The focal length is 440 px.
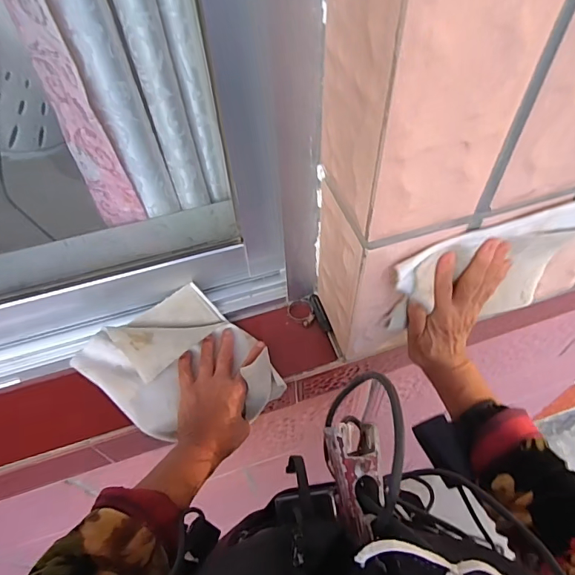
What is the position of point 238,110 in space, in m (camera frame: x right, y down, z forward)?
(-0.042, -0.155, 0.399)

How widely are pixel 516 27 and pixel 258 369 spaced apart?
39.6 cm

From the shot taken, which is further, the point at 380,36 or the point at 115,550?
the point at 115,550

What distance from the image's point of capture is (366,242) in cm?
36.9

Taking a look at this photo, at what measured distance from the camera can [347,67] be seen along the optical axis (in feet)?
0.993

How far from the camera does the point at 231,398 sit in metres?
0.495

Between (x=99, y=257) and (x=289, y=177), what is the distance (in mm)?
342

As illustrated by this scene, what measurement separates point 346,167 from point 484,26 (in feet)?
0.446

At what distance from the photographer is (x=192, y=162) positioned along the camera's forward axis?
2.083 ft

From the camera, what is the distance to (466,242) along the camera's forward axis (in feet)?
1.319

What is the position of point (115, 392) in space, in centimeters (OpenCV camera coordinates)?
(-19.6, 12.2, 51.2)

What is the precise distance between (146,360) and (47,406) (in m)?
0.260

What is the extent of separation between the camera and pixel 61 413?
27.00 inches

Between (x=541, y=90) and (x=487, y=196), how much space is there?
0.094 m

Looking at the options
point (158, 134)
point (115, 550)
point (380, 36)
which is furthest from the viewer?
point (158, 134)

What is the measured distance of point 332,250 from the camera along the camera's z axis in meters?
0.470

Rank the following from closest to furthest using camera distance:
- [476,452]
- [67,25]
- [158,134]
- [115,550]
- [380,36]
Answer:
[380,36] → [115,550] → [476,452] → [67,25] → [158,134]

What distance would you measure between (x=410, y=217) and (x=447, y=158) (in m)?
0.053

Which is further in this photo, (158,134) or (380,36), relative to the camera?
(158,134)

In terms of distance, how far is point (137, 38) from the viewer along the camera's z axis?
1.623 feet

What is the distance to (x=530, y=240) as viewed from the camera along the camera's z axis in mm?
429

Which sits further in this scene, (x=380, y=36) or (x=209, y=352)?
(x=209, y=352)

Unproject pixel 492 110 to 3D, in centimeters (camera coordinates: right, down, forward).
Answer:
(13.5, -11.5, 28.9)
